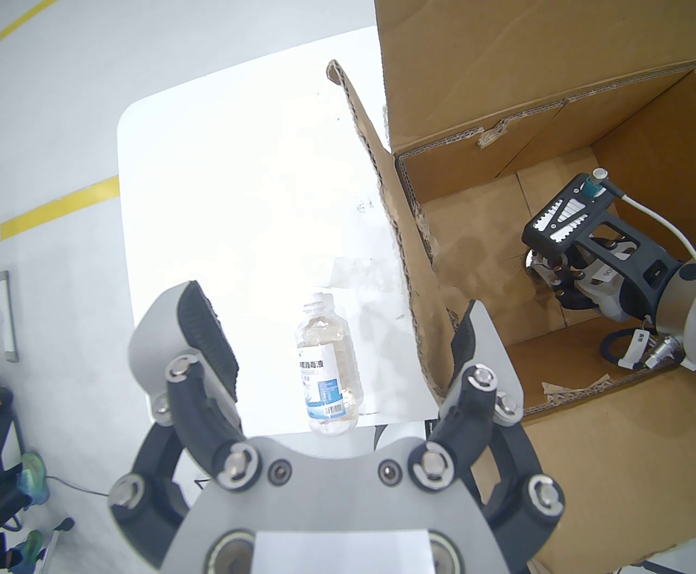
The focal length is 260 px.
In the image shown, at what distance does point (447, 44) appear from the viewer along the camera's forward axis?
15.3 cm

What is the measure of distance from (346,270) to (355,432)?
0.836 m

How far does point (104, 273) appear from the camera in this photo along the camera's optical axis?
113.9cm

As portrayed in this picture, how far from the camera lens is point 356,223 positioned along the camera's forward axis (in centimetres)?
37.5

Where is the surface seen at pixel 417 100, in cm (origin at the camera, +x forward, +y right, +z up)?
(18.4, 5.7, 13.8)

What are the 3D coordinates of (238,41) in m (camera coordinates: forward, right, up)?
(1.054, -0.439, 1.075)

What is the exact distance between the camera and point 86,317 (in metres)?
1.152

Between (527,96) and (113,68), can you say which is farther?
(113,68)

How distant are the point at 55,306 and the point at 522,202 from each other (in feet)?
6.068

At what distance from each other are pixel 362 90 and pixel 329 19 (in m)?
1.036

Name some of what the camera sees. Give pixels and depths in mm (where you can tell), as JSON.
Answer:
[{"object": "clear bottle", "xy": [327, 375]}, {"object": "table", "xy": [217, 191], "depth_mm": 403}]

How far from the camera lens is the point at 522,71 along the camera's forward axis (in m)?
0.170

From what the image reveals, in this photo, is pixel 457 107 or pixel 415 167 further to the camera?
pixel 415 167

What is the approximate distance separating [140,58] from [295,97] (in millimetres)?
1397

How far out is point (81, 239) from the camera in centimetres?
115.7

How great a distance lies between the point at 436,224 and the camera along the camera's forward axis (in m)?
0.357

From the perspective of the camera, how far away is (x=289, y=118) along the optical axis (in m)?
0.389

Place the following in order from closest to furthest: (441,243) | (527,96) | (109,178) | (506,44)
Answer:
(506,44) → (527,96) → (441,243) → (109,178)
